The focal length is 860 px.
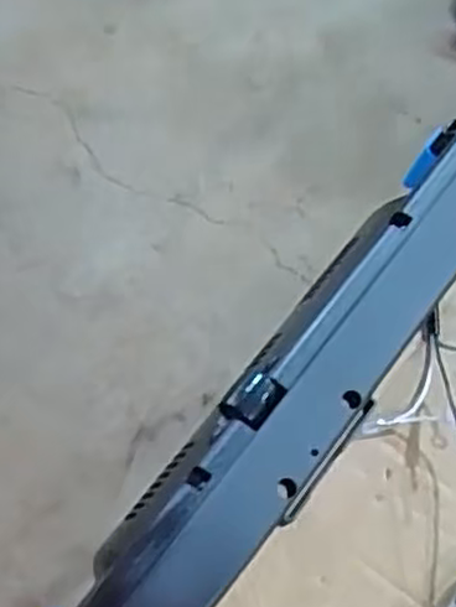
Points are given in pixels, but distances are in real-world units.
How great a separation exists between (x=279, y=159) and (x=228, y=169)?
100 millimetres

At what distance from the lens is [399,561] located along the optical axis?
472mm

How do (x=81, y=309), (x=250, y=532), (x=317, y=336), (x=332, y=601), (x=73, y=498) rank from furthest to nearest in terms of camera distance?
(x=81, y=309) > (x=73, y=498) > (x=332, y=601) > (x=317, y=336) > (x=250, y=532)

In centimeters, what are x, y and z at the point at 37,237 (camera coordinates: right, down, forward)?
(-34.9, -11.9, 160.9)

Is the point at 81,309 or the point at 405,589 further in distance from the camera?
the point at 81,309

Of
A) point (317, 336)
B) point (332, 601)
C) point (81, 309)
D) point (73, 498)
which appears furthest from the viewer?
point (81, 309)

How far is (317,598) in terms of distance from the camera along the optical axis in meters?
0.460

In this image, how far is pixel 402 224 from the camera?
414mm

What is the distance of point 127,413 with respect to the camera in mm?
1451

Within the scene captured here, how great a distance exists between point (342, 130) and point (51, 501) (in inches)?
35.76

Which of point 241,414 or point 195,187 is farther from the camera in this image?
point 195,187

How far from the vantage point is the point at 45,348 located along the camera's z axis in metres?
1.571

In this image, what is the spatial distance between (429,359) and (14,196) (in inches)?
50.74

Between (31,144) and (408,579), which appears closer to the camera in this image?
(408,579)

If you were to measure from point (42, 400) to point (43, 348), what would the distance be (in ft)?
0.377

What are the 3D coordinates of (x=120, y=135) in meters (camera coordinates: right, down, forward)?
(-0.208, -0.321, 1.731)

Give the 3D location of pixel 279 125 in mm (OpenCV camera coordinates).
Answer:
(100, -340, 1730)

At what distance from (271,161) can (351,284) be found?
1342mm

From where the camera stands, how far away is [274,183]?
1.695 meters

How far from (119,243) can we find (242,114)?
0.357 meters

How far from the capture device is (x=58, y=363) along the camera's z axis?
156.9cm

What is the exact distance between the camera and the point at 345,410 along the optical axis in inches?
14.57

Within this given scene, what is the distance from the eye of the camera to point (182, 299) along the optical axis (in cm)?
162.2
